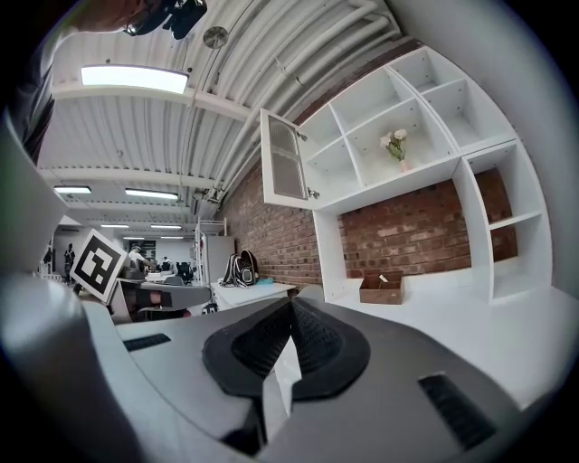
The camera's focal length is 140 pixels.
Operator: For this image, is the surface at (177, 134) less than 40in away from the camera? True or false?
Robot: false
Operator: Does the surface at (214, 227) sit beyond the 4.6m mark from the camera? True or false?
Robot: false
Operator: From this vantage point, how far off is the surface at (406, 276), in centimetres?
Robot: ~59.9cm
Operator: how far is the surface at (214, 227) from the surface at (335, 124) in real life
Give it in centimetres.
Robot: ~309.4cm
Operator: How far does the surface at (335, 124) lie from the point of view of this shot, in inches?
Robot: ~31.0in
